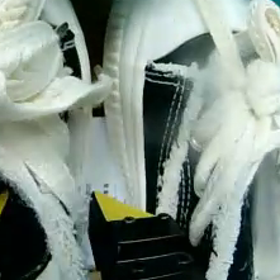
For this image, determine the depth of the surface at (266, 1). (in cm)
9.2 cm.
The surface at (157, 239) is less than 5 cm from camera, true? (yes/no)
No.
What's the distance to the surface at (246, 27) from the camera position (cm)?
10.1 cm.
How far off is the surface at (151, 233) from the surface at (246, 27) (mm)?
88 mm.
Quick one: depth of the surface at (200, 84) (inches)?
3.9 in.
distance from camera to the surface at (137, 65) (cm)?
11.1 cm.
